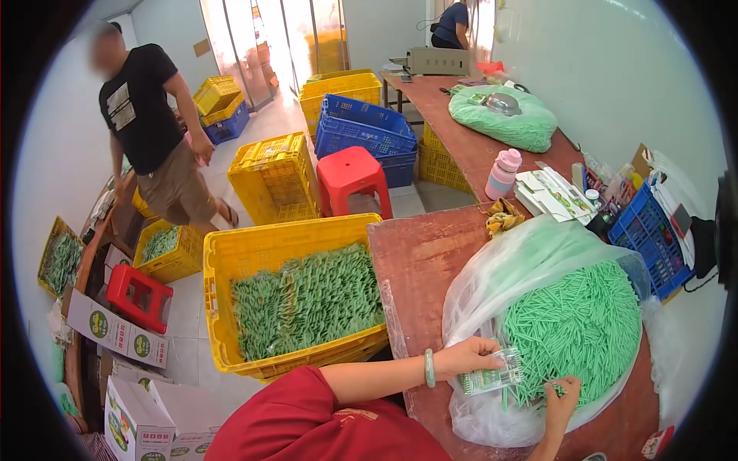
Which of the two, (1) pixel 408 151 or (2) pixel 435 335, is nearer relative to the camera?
(2) pixel 435 335

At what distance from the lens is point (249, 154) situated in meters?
1.09

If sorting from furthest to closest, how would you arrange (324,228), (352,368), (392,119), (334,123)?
(392,119), (334,123), (324,228), (352,368)

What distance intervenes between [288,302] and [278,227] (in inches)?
9.29

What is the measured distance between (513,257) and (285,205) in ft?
4.73

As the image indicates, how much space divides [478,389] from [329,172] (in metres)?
1.07

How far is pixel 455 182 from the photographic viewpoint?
5.047 feet

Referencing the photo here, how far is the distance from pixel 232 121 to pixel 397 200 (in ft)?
6.94

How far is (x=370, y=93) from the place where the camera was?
1441 millimetres

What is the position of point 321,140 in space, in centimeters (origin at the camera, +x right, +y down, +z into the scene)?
(-30.0, -51.8, 124.5)

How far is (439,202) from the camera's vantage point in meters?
1.45

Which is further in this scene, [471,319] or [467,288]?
[467,288]

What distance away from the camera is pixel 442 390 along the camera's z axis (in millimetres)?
374

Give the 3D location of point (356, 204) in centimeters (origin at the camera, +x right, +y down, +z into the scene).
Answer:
(-12.6, -18.2, 159.6)

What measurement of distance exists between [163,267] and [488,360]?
71.02 inches

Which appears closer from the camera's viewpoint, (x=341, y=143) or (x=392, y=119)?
(x=341, y=143)

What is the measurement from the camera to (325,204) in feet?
4.47

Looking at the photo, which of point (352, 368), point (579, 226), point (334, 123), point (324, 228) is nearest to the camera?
point (352, 368)

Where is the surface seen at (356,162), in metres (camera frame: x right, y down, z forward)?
(-0.091, -0.340, 1.121)

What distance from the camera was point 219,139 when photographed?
222.5cm

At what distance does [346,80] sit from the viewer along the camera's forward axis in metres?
1.61

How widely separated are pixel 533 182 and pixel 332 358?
0.84 m

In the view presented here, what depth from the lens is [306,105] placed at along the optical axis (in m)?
1.38
